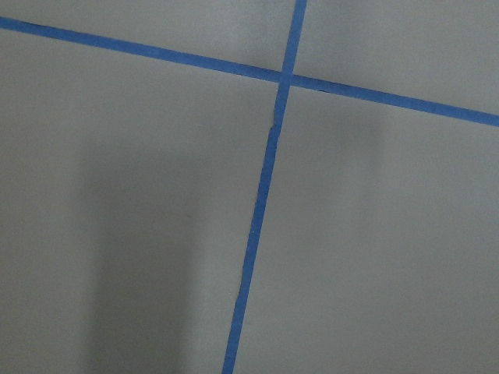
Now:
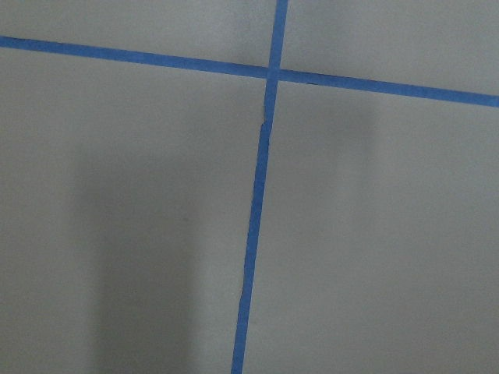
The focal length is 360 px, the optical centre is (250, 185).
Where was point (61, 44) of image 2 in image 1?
[77, 33]
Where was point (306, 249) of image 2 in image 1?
[306, 254]
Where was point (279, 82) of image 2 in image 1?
[291, 87]
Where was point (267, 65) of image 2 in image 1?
[280, 69]
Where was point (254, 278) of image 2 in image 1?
[252, 279]
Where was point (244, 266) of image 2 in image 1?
[243, 266]
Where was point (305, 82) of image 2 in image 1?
[316, 89]
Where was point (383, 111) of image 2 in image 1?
[391, 123]
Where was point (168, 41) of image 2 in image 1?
[184, 38]
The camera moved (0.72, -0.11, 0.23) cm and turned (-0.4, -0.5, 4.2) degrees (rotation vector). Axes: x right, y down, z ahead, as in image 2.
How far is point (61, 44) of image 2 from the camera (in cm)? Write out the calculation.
In image 1: (77, 33)
Lens distortion: small
Corrected for the turn = (77, 33) rotated by (0.4, 0.5, -4.2) degrees = (70, 44)
Disparity in x = 70 − 61 = 9 px, too small to triangulate
Estimated depth ≈ 31.6 cm
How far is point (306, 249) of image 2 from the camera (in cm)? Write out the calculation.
In image 1: (306, 254)
Lens distortion: small
Corrected for the turn = (306, 254) rotated by (0.4, 0.5, -4.2) degrees = (314, 247)
Disparity in x = 314 − 306 = 8 px, too small to triangulate
Estimated depth ≈ 32.7 cm
